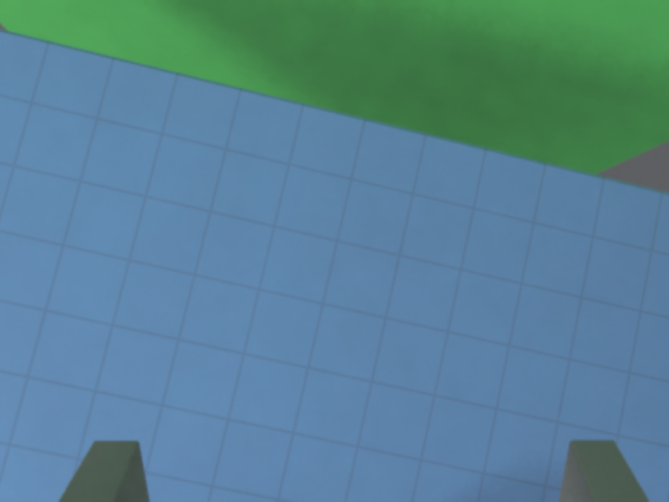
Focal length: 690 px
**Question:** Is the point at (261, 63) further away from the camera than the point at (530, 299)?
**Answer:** Yes

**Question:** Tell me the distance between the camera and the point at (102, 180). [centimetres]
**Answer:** About 35.1 centimetres

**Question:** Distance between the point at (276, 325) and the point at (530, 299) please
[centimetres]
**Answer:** About 13.2 centimetres

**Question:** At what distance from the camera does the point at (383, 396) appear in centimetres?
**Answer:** About 34.9 centimetres

